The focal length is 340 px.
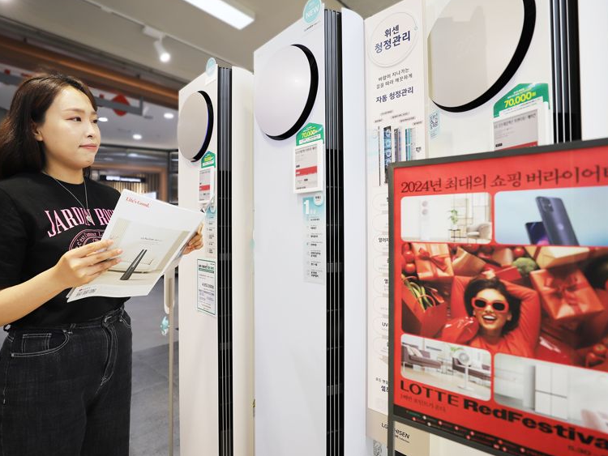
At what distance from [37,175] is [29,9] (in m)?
3.32

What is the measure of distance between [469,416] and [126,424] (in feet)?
3.96

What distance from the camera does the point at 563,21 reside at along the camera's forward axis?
2.36 feet

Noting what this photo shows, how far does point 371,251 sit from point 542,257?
2.04ft

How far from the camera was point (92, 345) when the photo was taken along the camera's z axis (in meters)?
1.10

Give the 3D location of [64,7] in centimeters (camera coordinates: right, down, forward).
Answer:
(-226, -209, 322)

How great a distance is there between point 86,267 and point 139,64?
4413 millimetres

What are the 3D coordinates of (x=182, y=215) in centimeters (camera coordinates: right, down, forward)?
(-37, -4, 105)

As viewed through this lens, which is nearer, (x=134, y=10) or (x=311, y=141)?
(x=311, y=141)

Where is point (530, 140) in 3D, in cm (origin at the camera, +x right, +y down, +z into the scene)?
(51, -20, 76)

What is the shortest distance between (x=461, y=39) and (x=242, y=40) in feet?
12.0

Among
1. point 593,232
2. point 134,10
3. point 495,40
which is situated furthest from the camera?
point 134,10

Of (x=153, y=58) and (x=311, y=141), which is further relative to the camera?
(x=153, y=58)

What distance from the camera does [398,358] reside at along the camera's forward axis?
0.69 meters

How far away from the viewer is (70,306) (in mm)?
1053

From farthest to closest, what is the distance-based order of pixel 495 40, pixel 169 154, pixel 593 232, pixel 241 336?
pixel 169 154 → pixel 241 336 → pixel 495 40 → pixel 593 232

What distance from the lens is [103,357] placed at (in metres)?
1.13

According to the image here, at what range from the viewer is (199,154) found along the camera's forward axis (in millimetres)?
1736

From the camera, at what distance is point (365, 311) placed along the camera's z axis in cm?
118

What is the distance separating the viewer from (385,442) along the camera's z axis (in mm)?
1136

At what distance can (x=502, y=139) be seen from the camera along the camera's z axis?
0.81 metres

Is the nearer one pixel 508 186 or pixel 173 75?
pixel 508 186

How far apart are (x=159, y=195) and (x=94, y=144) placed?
760cm
